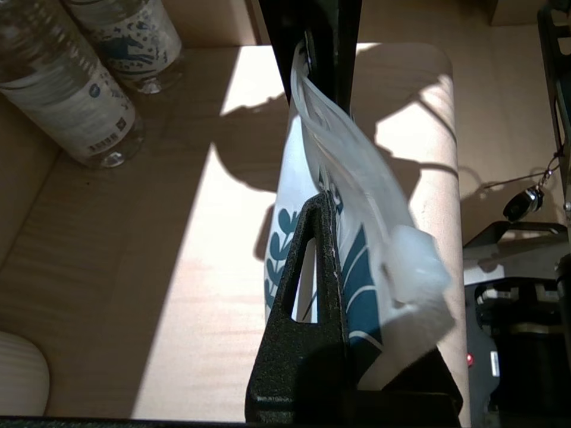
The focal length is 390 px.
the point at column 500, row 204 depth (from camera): 106.9 cm
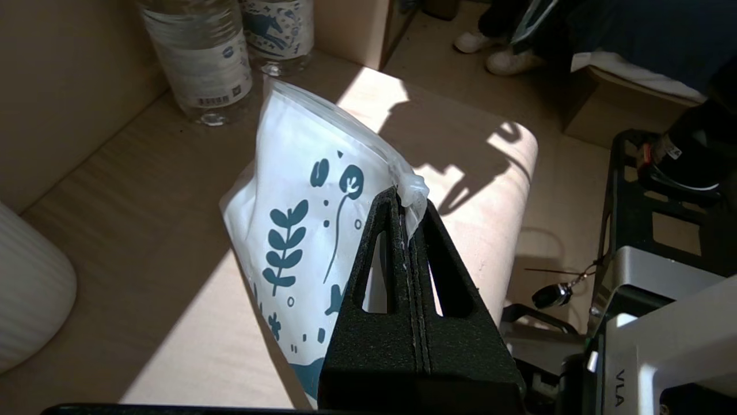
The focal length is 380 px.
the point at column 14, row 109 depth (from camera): 23.7 cm
